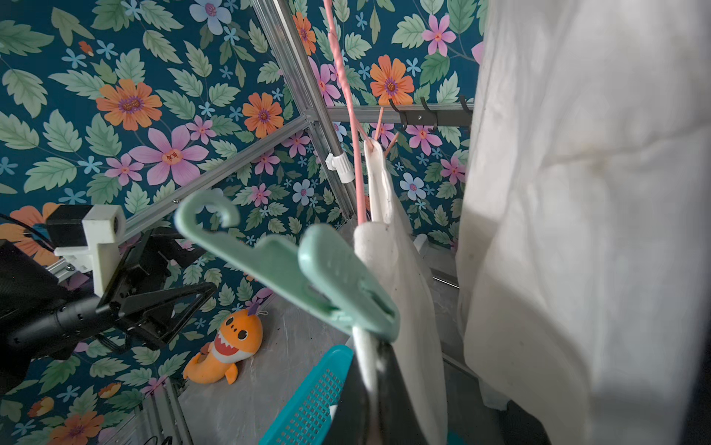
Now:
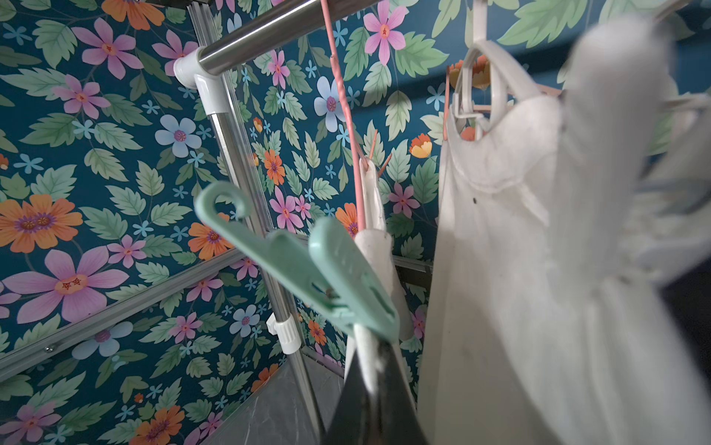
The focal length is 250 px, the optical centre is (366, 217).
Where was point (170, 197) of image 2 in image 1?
[219, 77]
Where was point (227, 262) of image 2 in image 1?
[278, 140]
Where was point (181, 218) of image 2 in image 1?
[233, 99]
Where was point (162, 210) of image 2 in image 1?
[216, 91]
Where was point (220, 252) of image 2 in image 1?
[272, 131]
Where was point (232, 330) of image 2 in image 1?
[295, 200]
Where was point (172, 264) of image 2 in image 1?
[237, 142]
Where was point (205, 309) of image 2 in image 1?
[271, 181]
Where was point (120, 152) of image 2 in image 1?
[168, 33]
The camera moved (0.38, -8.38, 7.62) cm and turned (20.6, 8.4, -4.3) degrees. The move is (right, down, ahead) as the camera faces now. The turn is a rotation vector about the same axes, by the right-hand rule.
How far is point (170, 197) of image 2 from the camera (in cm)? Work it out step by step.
Match in image 1: (219, 77)
Lens distortion: small, but non-square pixels can throw off triangulation
Depth: about 58.1 cm
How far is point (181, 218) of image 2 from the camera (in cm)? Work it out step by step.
Match in image 1: (233, 99)
Lens distortion: small, but non-square pixels can throw off triangulation
Depth: about 60.0 cm
